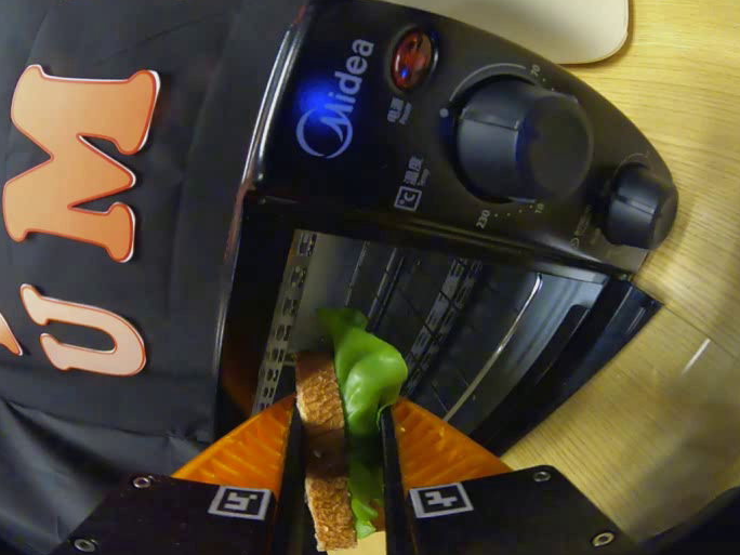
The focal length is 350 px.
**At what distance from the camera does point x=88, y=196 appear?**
41.9 cm, roughly.

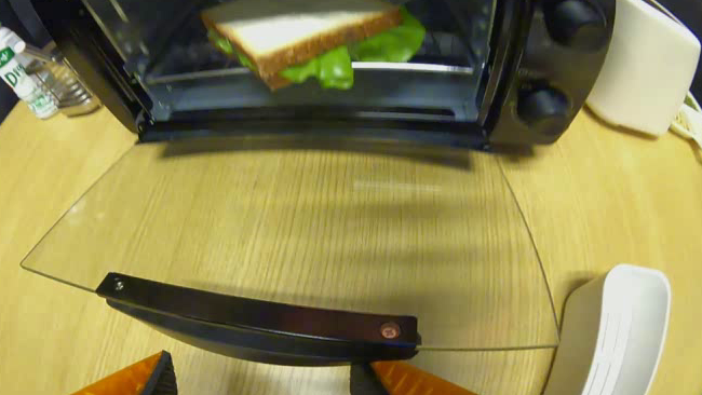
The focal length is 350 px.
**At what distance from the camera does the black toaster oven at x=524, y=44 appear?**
15.8 cm, roughly.

